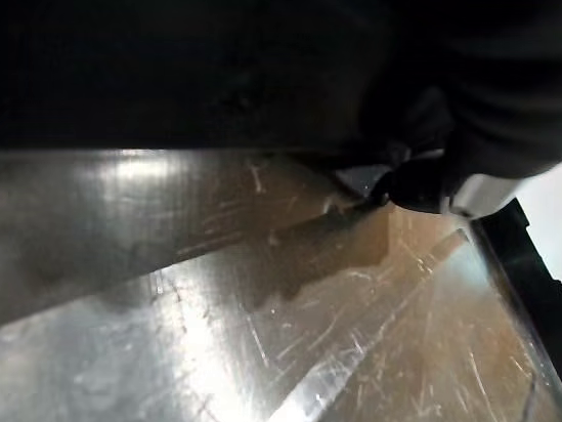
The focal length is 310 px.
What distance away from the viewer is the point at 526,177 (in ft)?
0.246

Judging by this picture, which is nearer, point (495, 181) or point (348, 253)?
point (495, 181)

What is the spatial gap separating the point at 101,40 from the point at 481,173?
0.095 m

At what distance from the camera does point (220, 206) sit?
11.1 cm

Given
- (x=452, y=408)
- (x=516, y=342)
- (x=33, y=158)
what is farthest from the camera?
(x=516, y=342)

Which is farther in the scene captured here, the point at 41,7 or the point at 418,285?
the point at 418,285

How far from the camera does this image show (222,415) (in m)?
0.088

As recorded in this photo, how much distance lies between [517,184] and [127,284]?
4.24 inches

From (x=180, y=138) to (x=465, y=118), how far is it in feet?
0.291

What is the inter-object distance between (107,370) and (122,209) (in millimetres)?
45

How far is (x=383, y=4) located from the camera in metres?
0.062

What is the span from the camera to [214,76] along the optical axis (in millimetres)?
92

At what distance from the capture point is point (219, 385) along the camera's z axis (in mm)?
92

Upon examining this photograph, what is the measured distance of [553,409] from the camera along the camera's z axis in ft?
0.533

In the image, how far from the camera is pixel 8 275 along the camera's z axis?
0.074 m

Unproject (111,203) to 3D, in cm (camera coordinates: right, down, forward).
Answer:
(-5.1, -0.2, 9.3)

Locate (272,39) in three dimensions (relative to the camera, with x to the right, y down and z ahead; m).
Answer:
(-0.002, -0.046, 0.084)

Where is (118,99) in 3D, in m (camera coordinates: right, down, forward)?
(-0.047, -0.032, 0.089)

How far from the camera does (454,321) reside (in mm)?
128

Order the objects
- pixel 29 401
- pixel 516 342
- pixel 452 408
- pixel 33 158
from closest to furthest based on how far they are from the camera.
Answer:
pixel 29 401 < pixel 33 158 < pixel 452 408 < pixel 516 342

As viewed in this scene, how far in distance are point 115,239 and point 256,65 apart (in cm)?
6.6

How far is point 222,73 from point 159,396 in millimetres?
94

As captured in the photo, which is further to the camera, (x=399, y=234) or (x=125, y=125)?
(x=399, y=234)
